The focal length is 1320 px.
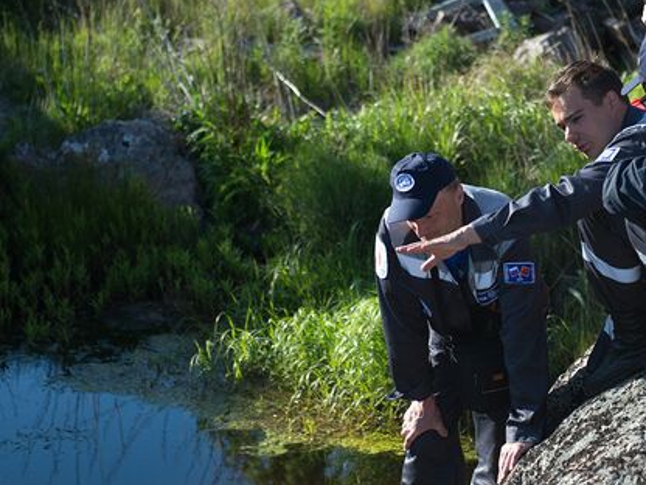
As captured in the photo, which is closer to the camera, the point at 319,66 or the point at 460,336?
the point at 460,336

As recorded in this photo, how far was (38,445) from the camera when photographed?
668 cm

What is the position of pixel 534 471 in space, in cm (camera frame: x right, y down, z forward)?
(68, 74, 423)

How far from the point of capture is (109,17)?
34.8 feet

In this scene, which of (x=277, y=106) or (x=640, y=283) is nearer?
(x=640, y=283)

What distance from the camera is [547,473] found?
13.6ft

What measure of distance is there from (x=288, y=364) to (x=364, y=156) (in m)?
1.78

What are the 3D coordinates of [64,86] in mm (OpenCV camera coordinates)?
(-1861, -1127, 9575)

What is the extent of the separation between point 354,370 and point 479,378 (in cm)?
199

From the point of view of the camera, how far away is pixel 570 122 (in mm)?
4451

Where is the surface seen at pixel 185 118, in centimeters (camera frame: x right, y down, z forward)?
(-96, -86, 923)

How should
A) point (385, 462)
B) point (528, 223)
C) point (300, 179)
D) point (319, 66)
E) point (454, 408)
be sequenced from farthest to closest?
point (319, 66) → point (300, 179) → point (385, 462) → point (454, 408) → point (528, 223)

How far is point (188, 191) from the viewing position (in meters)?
8.72

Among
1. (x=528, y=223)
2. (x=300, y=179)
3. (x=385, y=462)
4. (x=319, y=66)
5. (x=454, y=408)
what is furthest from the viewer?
(x=319, y=66)

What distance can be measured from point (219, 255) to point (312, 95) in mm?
2057

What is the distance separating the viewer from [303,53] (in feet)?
32.9

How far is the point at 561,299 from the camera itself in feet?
23.1

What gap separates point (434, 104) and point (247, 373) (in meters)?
2.49

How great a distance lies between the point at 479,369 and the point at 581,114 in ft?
3.24

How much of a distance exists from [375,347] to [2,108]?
419 centimetres

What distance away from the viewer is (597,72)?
4.44 meters

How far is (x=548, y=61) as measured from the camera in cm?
917

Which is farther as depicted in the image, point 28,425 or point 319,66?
point 319,66
